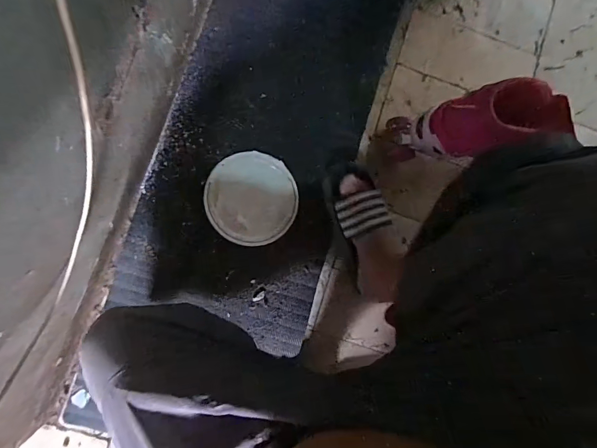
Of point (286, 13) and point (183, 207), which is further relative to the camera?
point (286, 13)

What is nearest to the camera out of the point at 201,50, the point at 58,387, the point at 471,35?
the point at 58,387

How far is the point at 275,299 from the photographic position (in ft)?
2.401

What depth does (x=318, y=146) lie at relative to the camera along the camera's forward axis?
30.54 inches

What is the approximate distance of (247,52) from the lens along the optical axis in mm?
762

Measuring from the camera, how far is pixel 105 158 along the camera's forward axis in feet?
1.596

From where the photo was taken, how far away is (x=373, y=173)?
803mm

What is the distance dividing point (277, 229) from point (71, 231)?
380 millimetres

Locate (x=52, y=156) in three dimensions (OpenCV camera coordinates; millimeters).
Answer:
(-251, -69, 361)

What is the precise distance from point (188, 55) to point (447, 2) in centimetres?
58.2

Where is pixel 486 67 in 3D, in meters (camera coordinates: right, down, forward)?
(0.407, -0.342, 0.876)

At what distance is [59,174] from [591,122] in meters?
1.096

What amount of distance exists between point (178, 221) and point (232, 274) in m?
0.145

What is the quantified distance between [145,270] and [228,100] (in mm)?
371

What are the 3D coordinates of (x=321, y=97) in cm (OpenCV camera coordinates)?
(4.3, -25.8, 78.3)

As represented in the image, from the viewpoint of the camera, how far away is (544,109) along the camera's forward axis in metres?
0.571

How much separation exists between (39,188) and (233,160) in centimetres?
40.5

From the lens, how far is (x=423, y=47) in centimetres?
85.6

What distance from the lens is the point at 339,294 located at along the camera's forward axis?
2.443 ft

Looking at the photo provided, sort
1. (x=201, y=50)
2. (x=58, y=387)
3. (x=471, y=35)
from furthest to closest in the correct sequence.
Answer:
(x=471, y=35)
(x=201, y=50)
(x=58, y=387)

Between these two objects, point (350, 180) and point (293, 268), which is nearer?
point (350, 180)

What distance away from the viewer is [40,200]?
0.361m

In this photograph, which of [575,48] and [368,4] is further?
[575,48]
